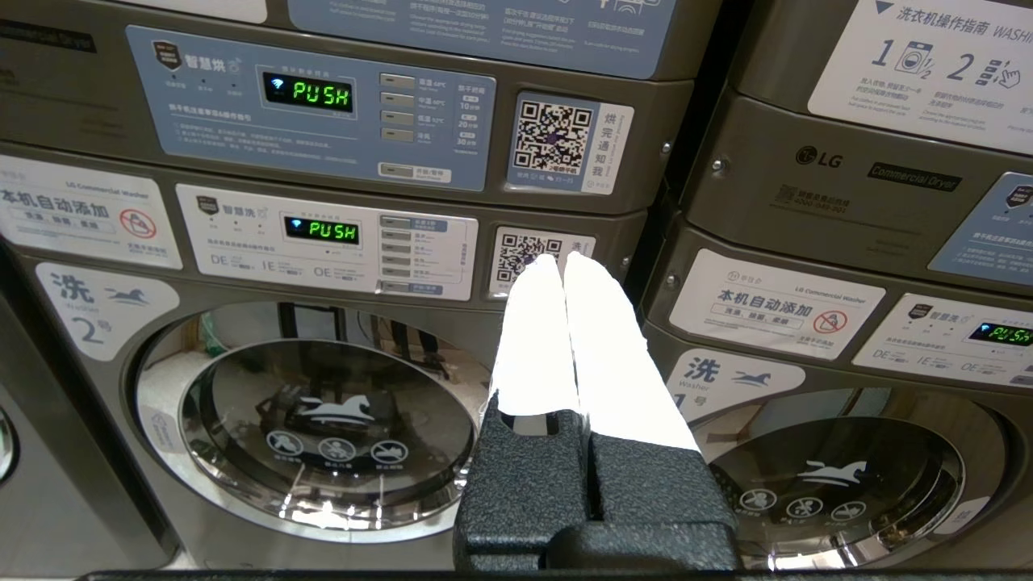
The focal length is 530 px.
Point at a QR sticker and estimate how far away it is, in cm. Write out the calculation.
Position in the image: (554, 126)
Edge pixels: (518, 132), (587, 142)
Size in the image = √((587 - 518)² + (142 - 132)²) = 70 px
Real size ≈ 6.2 cm
Distance = focal length × real size / size in the image = 530 × 6.2 / 70 = 46.9 cm
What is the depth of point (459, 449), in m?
0.793
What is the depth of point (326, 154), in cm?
45.5
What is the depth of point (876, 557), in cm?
90.8
